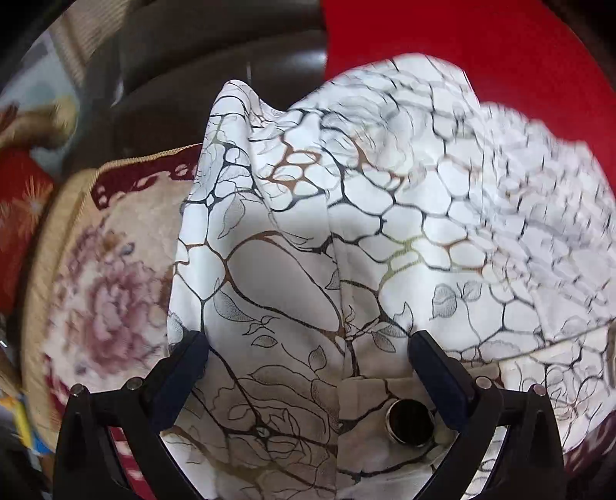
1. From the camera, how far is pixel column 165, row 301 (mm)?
184 mm
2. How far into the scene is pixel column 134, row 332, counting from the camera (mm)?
173 mm
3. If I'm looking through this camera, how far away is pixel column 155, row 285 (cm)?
19.5 cm
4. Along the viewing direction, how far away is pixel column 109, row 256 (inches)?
9.0 in
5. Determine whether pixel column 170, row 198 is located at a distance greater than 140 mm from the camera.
yes
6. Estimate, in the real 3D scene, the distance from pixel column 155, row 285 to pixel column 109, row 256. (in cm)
12.0 cm
